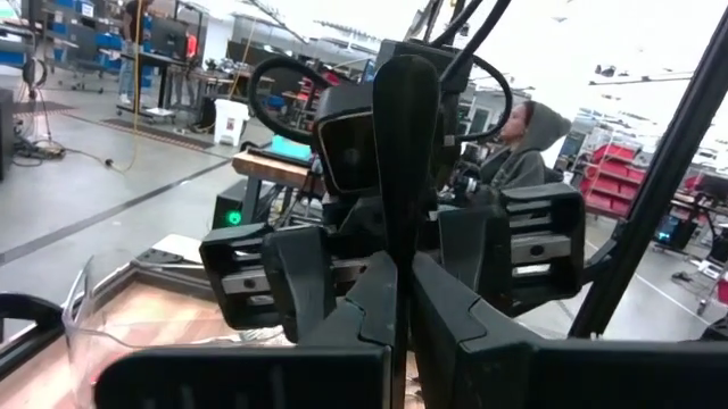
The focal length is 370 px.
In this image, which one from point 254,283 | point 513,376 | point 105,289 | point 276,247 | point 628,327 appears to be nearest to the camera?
point 513,376

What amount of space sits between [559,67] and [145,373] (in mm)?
5517

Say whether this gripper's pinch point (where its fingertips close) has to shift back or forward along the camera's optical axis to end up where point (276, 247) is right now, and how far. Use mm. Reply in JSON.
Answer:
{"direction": "forward", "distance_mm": 58}

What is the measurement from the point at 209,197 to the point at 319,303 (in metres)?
3.656

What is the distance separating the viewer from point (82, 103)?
5079mm

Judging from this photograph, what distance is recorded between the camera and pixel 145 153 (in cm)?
413.1

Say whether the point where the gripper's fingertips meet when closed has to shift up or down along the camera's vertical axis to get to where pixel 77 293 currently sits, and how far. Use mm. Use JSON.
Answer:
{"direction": "down", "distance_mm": 74}

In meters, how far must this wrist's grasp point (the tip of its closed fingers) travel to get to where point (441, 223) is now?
0.055

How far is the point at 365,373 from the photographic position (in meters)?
0.035

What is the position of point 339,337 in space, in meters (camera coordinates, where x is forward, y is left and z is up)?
(0.060, 0.004, -0.021)

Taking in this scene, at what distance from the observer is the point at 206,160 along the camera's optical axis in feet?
14.875

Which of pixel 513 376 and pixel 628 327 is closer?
pixel 513 376

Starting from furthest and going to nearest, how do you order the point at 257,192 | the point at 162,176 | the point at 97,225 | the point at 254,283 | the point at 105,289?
the point at 162,176, the point at 97,225, the point at 257,192, the point at 105,289, the point at 254,283

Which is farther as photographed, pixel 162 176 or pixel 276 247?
pixel 162 176

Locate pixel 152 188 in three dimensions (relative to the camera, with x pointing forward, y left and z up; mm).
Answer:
(3318, 1934, 177)

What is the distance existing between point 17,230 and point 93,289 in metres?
2.479

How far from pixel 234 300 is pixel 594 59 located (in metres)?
5.574

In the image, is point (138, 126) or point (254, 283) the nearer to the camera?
point (254, 283)

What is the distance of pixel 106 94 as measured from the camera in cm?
545.7

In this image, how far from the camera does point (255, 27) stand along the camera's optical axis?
4898 millimetres

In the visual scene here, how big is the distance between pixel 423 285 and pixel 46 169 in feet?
13.299

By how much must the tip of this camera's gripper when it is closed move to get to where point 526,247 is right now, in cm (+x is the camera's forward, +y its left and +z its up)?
(6.7, -6.6, 0.0)

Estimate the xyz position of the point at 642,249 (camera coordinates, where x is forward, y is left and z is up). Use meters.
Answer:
(0.537, -0.406, -0.062)

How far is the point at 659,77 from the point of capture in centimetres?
450.5

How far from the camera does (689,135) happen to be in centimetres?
49.1

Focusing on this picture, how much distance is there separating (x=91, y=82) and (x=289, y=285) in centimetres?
676.3

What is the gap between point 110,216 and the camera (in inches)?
104.74
